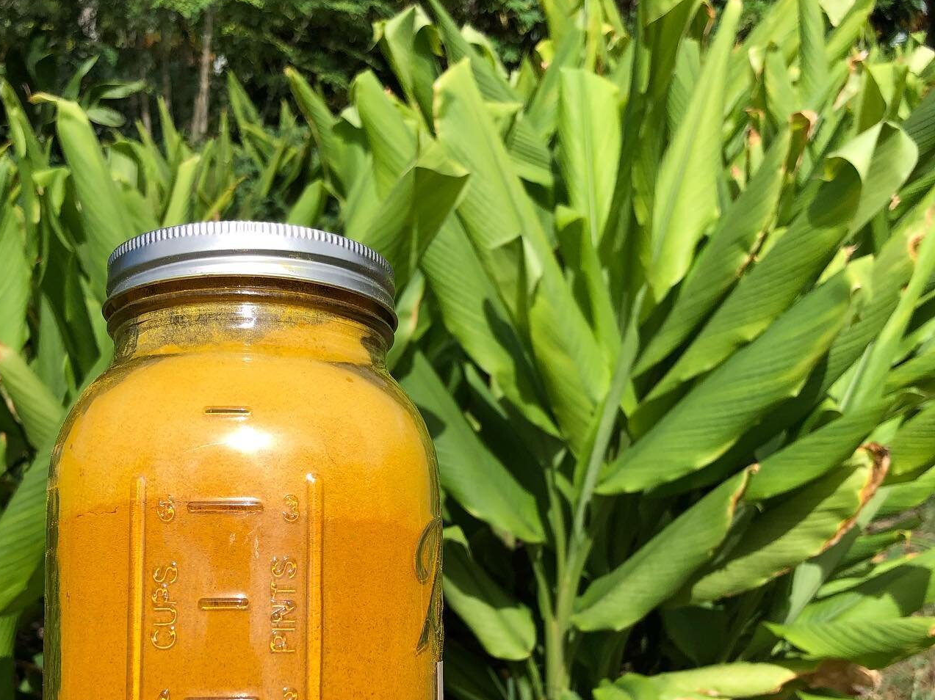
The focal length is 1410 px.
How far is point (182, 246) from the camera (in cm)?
44.0
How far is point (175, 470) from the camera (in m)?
0.426
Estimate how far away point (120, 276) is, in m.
0.455
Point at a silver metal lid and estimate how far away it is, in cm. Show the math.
Position in the image: (252, 258)
Edges: (114, 252), (389, 264)
Span in the image = sqrt((389 - 114)**2 + (264 - 252)**2) = 275 px
Actual span ~ 8.6 cm
Distance from the camera = focal length * actual span / span in the image = 1410 * 8.6 / 275 = 44.1 cm
